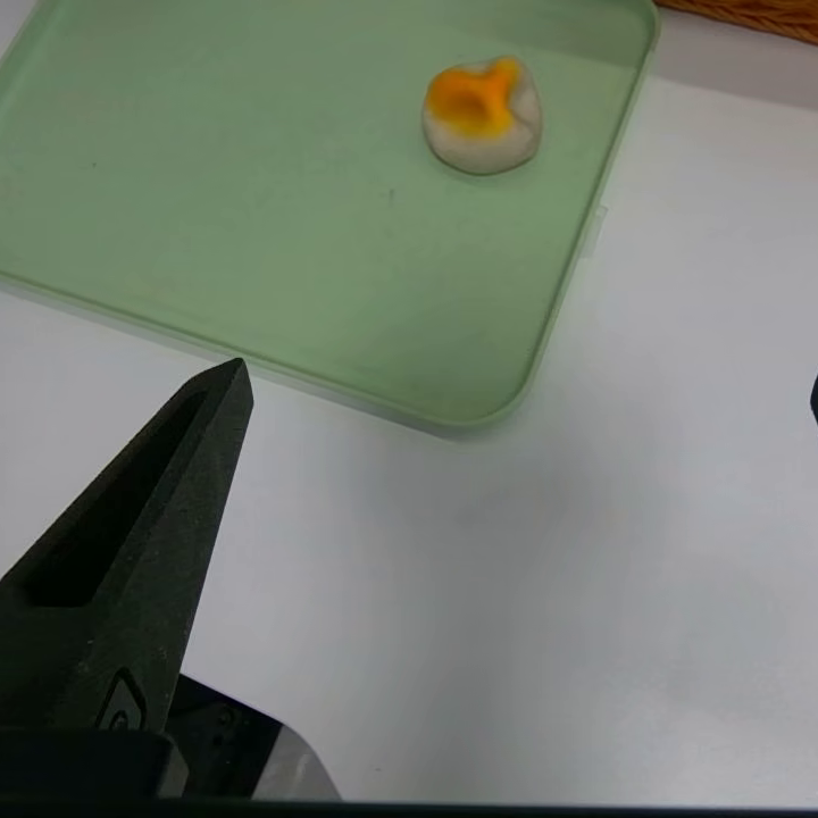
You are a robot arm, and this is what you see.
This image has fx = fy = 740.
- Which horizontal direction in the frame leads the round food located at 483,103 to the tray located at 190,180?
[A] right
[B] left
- B
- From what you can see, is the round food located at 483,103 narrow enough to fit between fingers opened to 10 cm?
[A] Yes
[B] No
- A
